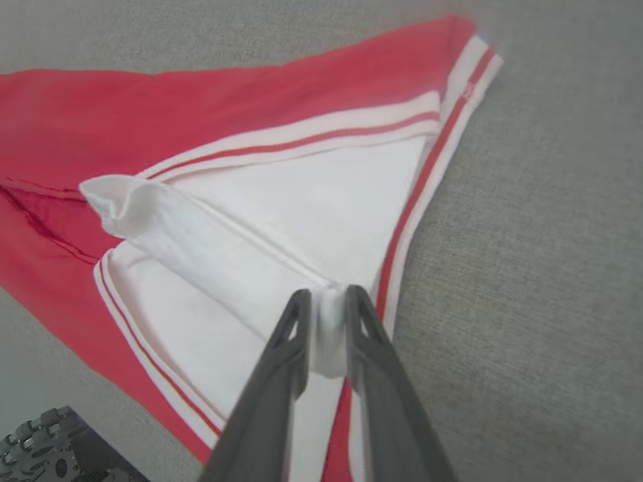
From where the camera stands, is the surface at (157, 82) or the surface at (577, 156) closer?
The surface at (577, 156)
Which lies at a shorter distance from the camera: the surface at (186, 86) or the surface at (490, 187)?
The surface at (490, 187)
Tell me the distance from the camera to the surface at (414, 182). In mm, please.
119 millimeters
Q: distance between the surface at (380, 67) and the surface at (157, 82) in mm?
122 millimeters
